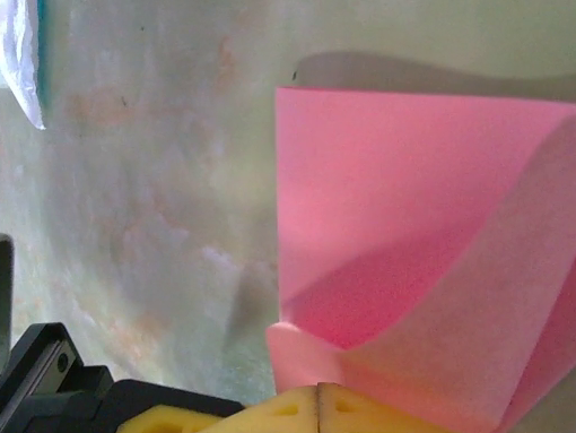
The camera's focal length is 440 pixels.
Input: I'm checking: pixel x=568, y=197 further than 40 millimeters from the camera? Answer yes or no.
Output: Yes.
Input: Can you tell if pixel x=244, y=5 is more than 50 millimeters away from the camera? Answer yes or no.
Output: Yes.
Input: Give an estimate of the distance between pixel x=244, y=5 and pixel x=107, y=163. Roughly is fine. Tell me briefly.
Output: Estimated: 109 millimeters.
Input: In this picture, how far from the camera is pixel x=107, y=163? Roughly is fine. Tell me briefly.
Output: Looks like 191 millimeters.
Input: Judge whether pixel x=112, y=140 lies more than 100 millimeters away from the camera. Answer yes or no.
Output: Yes.
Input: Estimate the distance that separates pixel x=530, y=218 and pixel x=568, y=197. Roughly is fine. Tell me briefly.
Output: About 6 millimeters.
